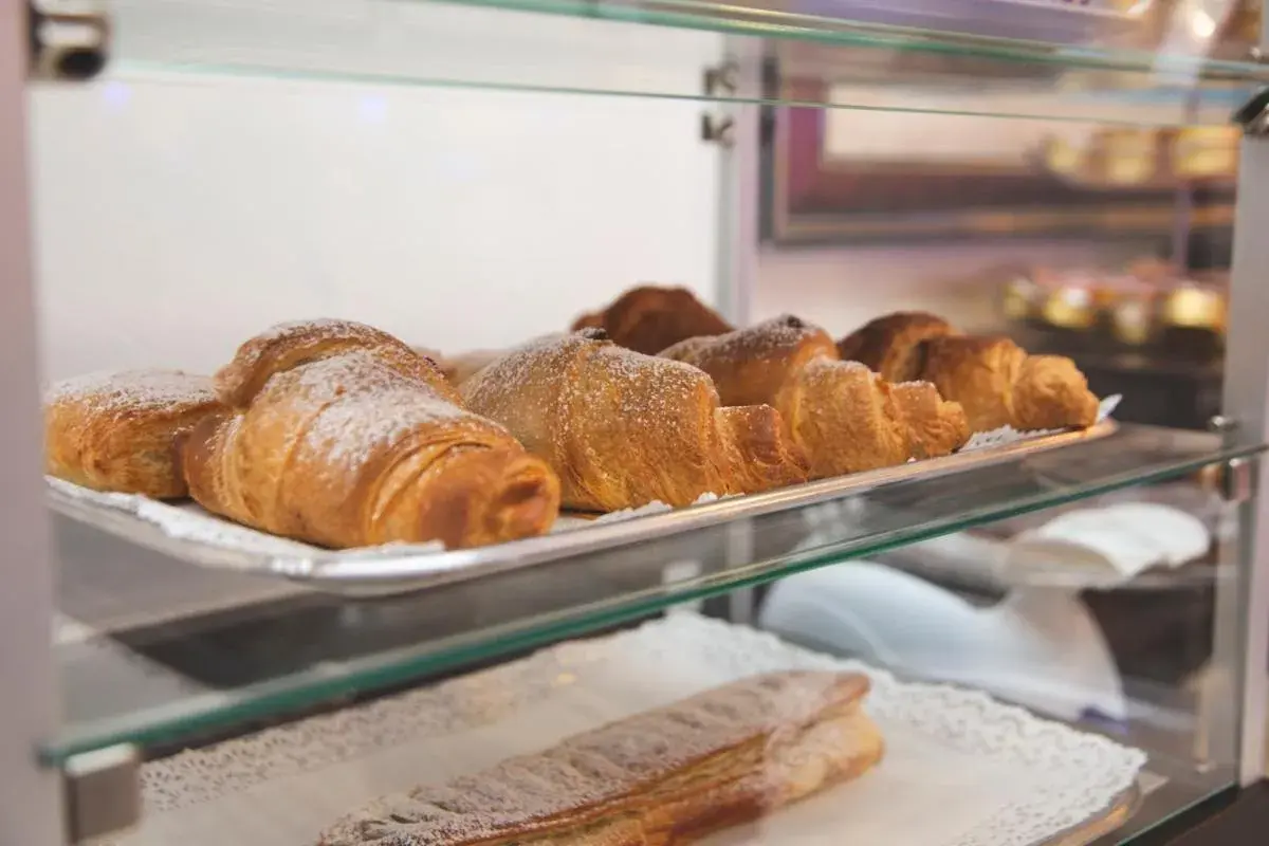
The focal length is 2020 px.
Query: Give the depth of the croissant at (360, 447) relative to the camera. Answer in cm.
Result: 70.8 cm.
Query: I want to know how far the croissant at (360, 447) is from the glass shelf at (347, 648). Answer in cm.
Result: 8.1 cm.
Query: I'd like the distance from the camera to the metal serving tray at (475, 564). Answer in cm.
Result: 67.9 cm.
